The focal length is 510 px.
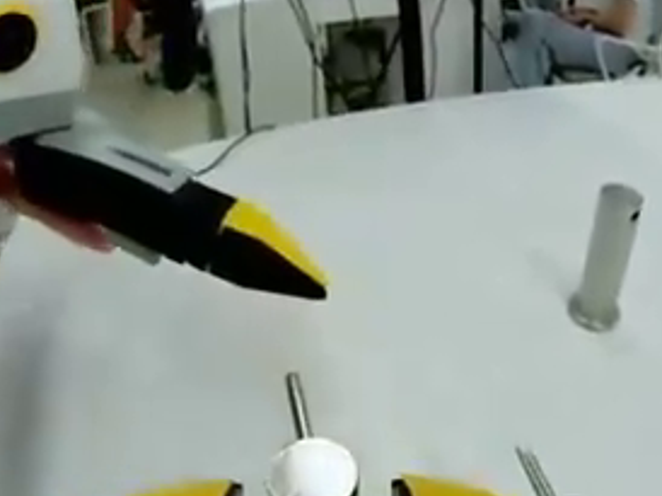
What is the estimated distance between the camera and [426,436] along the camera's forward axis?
0.578ft

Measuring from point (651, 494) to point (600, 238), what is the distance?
10.5 centimetres

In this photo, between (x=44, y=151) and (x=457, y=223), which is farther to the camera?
(x=457, y=223)

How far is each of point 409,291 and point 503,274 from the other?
0.051 metres

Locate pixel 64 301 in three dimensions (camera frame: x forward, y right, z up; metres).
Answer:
(0.264, -0.152, -0.030)

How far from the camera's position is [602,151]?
0.369 meters

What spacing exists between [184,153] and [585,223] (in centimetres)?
32.4

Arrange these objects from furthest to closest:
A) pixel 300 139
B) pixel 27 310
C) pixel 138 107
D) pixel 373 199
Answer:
pixel 138 107 → pixel 300 139 → pixel 373 199 → pixel 27 310

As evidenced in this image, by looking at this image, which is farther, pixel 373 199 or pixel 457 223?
pixel 373 199

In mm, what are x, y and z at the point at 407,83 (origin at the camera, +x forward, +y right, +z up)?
(777, 122, 259)

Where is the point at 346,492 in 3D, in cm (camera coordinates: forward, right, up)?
(9.3, 0.4, -4.8)

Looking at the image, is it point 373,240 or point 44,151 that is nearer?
point 44,151

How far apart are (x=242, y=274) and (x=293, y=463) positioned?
0.098 meters

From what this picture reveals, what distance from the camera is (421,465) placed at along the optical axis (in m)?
0.166

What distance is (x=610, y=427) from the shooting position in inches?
6.56

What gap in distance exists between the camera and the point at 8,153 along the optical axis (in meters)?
0.182

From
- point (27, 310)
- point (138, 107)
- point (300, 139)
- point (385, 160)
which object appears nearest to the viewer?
point (27, 310)

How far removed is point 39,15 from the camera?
0.465 ft

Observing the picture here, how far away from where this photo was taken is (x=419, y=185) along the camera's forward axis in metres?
0.339

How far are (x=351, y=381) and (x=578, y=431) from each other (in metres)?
0.093

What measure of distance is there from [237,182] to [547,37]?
6.010 ft

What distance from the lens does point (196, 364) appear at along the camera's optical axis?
217mm

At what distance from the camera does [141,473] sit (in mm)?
168
